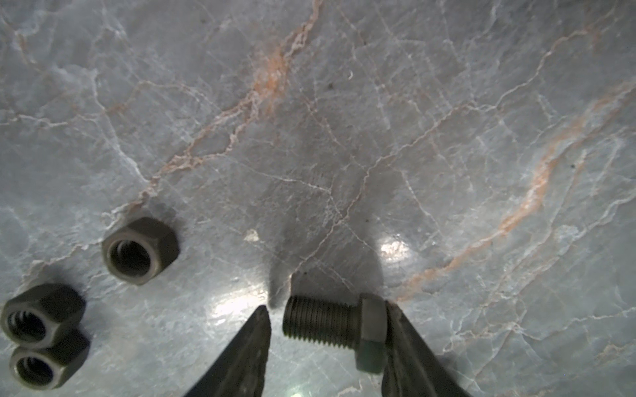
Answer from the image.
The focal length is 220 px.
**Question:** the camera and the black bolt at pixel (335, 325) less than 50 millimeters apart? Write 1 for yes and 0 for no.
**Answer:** 0

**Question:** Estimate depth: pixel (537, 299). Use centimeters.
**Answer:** Pixel (537, 299) appears at a camera distance of 10.4 centimeters.

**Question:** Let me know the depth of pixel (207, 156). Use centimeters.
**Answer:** Pixel (207, 156) sits 8.6 centimeters from the camera.

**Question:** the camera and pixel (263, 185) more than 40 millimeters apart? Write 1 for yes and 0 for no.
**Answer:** 1

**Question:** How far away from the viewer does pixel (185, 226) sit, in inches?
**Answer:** Measured from the camera, pixel (185, 226) is 3.6 inches away.

